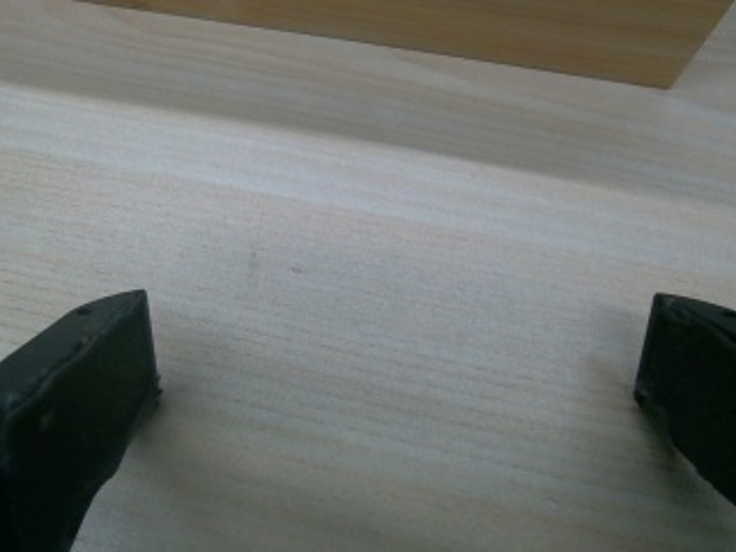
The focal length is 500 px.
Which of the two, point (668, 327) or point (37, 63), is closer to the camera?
point (668, 327)

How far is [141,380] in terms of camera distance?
7.7 cm

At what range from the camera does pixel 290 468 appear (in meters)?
0.091

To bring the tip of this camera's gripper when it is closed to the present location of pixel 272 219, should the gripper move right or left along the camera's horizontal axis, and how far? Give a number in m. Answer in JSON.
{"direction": "left", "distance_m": 0.027}

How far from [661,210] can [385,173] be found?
6.5 cm

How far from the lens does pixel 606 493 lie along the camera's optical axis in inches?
3.57

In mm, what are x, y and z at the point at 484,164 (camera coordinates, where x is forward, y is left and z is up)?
(123, -28, 27)

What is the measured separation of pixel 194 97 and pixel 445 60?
0.227 feet

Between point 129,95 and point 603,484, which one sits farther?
point 129,95

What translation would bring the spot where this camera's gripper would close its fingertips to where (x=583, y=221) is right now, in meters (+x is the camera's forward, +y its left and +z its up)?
(0.004, -0.044, 0.019)

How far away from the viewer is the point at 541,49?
0.437 ft

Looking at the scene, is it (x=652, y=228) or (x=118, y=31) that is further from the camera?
(x=118, y=31)

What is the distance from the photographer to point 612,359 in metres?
0.102

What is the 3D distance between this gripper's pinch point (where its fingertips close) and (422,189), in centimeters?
2.9

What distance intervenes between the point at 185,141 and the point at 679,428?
12.0cm

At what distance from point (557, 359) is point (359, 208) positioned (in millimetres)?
54

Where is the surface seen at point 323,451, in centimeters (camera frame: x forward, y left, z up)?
(9.2, 0.8, -3.3)

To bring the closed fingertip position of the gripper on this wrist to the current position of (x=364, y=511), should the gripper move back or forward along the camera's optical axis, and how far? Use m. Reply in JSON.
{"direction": "back", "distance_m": 0.025}

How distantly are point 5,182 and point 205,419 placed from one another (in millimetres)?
79

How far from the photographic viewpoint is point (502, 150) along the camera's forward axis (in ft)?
0.412

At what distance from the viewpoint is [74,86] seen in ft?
0.434

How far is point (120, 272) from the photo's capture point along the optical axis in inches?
4.23

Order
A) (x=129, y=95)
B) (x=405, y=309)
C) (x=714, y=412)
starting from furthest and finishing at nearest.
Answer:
(x=129, y=95)
(x=405, y=309)
(x=714, y=412)

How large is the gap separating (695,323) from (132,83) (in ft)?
0.459

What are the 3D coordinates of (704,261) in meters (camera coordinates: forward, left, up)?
(0.113, -0.075, 0.003)

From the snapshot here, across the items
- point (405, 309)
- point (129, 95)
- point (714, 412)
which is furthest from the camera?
point (129, 95)

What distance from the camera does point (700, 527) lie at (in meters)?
0.087
